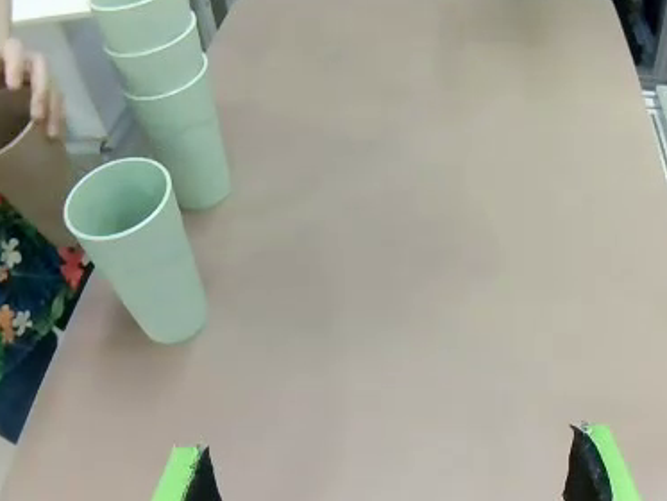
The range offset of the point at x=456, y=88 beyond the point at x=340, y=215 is 5 in.
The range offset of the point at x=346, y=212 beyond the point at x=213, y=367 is 4 in.
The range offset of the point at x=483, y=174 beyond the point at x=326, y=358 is 5 in.
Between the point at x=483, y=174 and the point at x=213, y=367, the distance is 14 in.
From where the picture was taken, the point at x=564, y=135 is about 28 in away.
